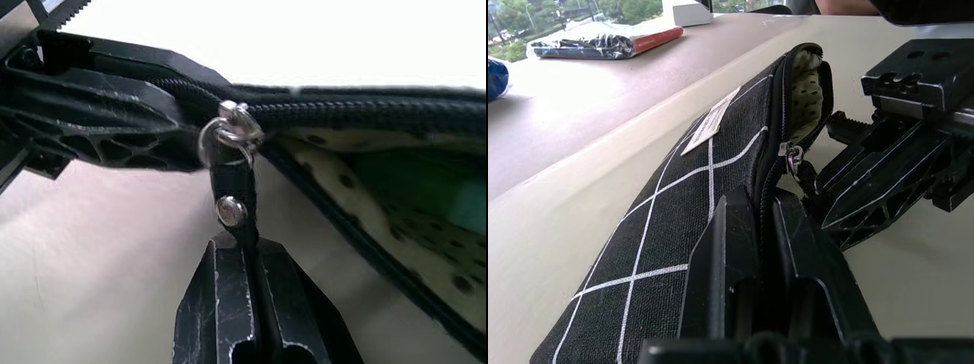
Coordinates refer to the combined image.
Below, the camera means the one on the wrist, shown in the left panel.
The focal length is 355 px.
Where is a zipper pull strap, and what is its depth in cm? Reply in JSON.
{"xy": [235, 199], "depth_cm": 7.6}
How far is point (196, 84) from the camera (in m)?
0.075
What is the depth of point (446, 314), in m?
0.070
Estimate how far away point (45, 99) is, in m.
0.090
